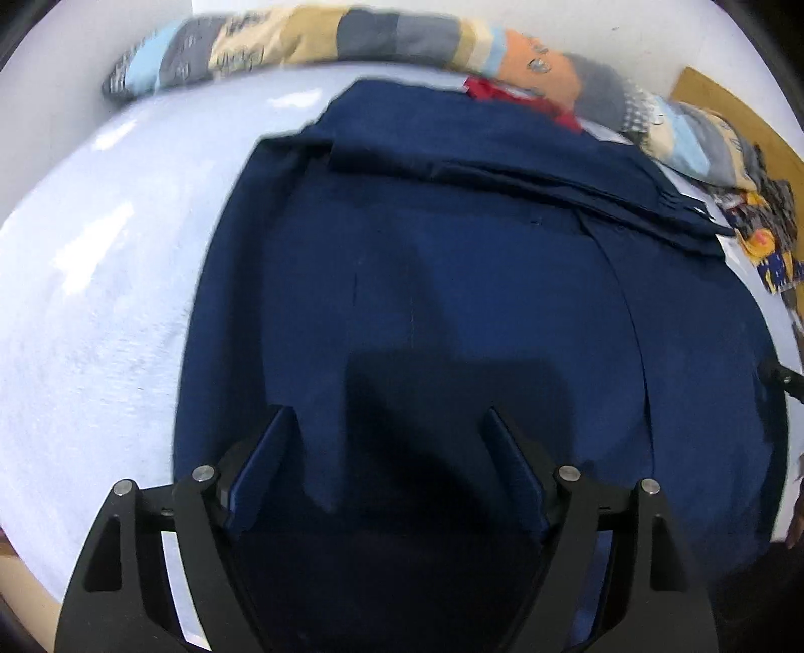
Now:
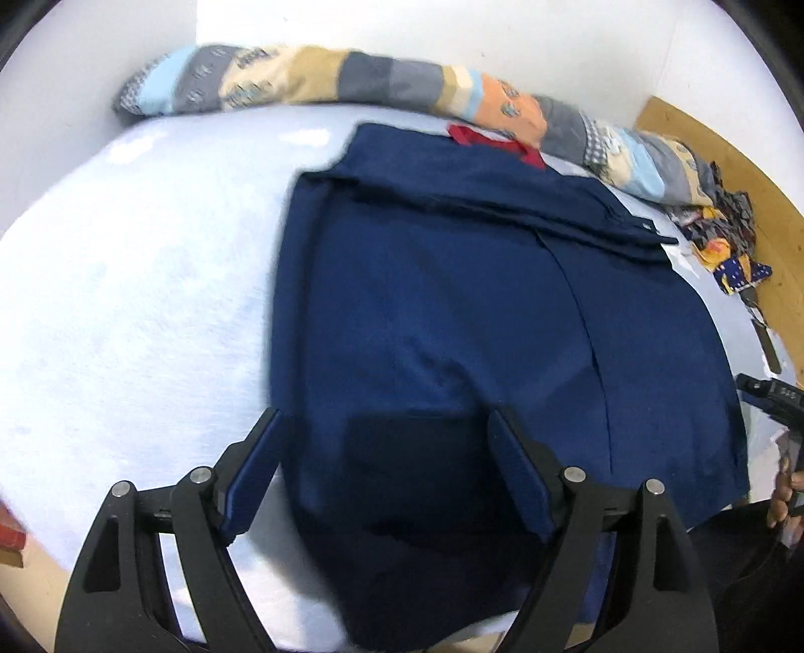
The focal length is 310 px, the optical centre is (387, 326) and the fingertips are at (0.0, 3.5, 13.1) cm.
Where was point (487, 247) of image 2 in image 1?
[512, 229]
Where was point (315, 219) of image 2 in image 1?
[272, 195]
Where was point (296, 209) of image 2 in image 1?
[245, 184]
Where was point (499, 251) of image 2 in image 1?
[529, 235]
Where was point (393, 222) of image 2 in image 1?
[384, 196]
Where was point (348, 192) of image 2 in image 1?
[325, 160]
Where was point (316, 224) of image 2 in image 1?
[273, 202]
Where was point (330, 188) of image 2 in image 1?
[301, 157]
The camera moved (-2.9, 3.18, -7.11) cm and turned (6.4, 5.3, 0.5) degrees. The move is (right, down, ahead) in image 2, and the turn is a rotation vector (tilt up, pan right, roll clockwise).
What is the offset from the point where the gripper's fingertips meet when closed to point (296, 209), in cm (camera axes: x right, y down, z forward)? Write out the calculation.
In image 1: (245, 184)
Lens distortion: too large to triangulate
Depth ~ 23.7 cm
Right of the camera ~ -7.6 cm
Down from the camera ~ -9.8 cm
Offset = (right, down, depth) - fingertips = (-7.6, -9.8, 23.7) - (0.0, 3.5, 13.1) = (-7.6, -13.3, 10.6) cm
Is that point where the fingertips would close? no
